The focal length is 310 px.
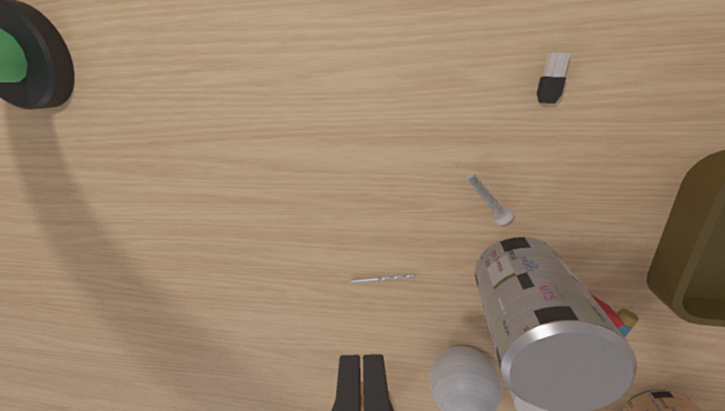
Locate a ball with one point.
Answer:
[464, 381]

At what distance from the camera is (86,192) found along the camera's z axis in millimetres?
335

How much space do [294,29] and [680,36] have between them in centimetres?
26.5

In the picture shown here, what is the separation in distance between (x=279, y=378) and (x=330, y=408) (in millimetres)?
77

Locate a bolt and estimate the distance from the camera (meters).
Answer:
(490, 201), 0.253 meters

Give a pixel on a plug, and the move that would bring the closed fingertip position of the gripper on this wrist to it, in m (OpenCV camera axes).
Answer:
[552,78], offset (0.131, -0.144, 0.103)

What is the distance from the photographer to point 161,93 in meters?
0.278

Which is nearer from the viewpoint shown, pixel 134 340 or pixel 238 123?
pixel 238 123

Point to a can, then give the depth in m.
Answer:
[550, 330], 0.177 m

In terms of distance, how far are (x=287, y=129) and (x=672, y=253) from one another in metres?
0.325

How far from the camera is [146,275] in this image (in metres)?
0.368

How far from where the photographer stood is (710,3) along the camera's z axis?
194mm

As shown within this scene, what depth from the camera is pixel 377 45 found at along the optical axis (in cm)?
23.4

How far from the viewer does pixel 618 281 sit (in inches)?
10.71

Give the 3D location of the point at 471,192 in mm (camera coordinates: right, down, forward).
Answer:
(93, -11, 264)

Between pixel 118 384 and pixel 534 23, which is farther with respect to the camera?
pixel 118 384

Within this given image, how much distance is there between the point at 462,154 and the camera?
254 mm

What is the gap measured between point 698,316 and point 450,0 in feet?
1.008

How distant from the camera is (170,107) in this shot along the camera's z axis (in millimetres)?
281

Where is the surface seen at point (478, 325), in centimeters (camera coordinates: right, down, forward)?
(11.8, 12.3, 31.5)

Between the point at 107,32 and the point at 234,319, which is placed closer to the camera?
the point at 107,32
